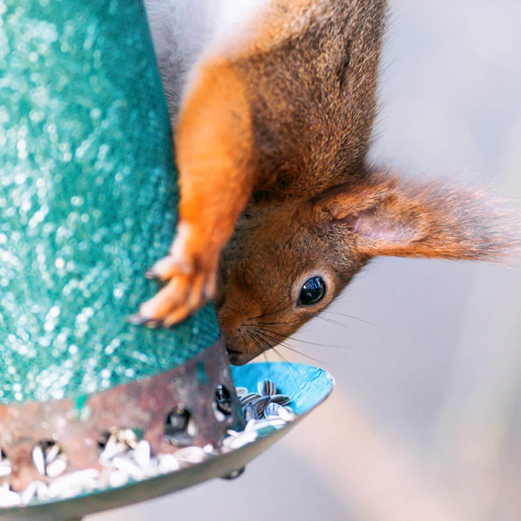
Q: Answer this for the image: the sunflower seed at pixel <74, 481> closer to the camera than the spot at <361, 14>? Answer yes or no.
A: Yes.
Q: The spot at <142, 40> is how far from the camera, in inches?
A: About 9.3 in.
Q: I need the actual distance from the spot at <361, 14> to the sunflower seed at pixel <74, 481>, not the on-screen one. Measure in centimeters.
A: About 17.4 cm apart.
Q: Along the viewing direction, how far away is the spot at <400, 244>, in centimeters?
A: About 31.3 cm.
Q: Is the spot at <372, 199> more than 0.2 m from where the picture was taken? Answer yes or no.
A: Yes.
